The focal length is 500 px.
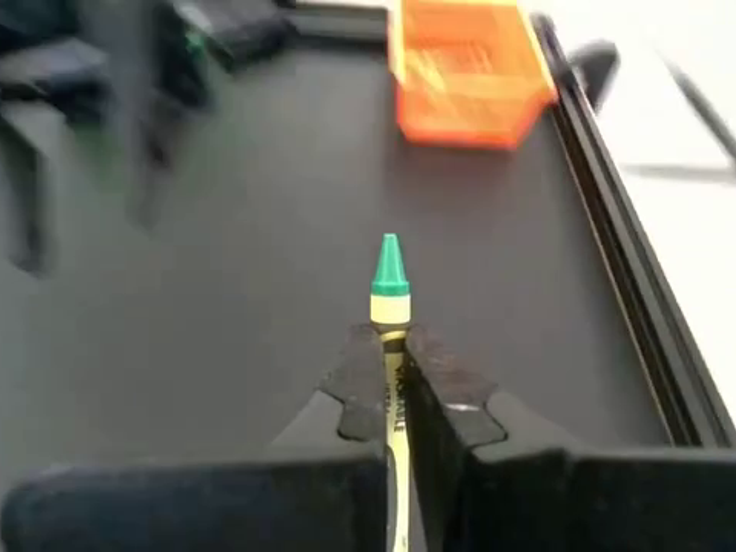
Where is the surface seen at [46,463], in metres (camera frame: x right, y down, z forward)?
(-0.151, 0.088, 0.225)

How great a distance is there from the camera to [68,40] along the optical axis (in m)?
0.160

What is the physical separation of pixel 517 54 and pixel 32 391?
1.401ft

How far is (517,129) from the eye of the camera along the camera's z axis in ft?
1.253

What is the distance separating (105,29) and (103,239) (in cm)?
19.1

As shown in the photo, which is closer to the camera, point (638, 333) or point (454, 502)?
point (454, 502)

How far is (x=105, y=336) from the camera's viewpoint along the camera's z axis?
269mm

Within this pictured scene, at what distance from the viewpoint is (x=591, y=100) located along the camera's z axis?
44.8 cm

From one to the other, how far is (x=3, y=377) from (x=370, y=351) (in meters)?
0.251

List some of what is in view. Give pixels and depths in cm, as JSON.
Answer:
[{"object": "yellow crayon", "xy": [390, 308], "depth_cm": 10.6}]

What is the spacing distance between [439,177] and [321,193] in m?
0.090

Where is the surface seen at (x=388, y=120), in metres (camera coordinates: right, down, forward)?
(0.017, -0.130, 0.417)

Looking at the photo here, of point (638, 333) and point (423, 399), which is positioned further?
point (638, 333)

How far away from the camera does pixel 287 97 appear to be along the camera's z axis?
16.91 inches

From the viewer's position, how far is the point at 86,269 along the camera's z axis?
0.976 feet

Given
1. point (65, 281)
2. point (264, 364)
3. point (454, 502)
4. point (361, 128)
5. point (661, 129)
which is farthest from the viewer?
point (661, 129)

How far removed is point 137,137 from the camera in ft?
0.523

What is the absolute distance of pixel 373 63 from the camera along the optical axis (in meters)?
0.471
